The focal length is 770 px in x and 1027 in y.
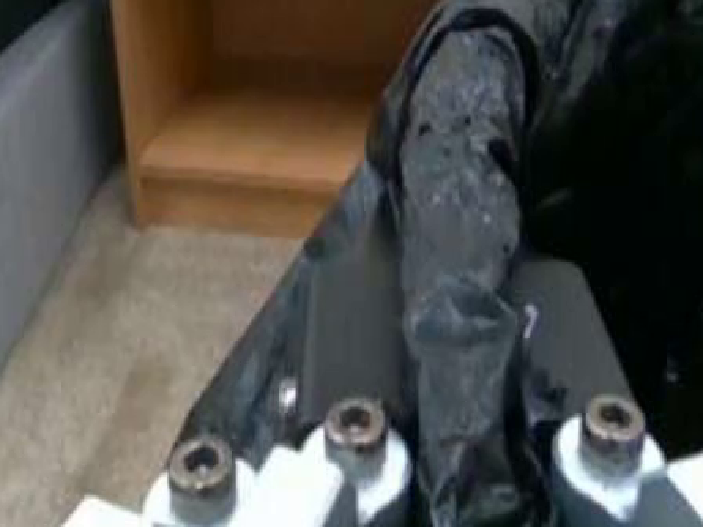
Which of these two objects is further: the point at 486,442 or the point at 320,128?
the point at 320,128

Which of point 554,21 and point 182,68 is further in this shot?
point 182,68

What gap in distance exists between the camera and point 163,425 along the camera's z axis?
70.5cm

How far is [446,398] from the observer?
3.80 inches

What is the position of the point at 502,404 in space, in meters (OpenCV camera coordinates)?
(0.019, 0.013, 0.096)

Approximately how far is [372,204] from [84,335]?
0.717 meters

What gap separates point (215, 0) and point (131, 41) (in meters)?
0.290

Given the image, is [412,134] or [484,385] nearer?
[484,385]

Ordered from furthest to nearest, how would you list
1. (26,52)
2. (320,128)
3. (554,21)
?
(320,128)
(26,52)
(554,21)

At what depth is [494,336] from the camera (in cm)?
10.1

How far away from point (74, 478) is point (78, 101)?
1.238 ft

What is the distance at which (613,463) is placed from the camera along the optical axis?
9.0 centimetres

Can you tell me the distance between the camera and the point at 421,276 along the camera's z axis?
108 millimetres

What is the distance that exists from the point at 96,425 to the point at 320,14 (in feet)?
1.930

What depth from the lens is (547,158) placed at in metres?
0.163

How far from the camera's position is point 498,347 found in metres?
0.100

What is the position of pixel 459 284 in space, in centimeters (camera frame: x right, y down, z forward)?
(1.5, 0.2, 10.6)

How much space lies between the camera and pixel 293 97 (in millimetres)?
1040

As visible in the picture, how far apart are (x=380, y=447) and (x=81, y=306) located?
789mm

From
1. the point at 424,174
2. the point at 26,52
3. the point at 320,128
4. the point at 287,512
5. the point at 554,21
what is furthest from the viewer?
the point at 320,128

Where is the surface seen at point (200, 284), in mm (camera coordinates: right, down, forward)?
(-167, 18, 861)

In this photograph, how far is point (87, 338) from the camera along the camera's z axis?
2.590 ft

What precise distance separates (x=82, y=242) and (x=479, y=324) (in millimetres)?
871
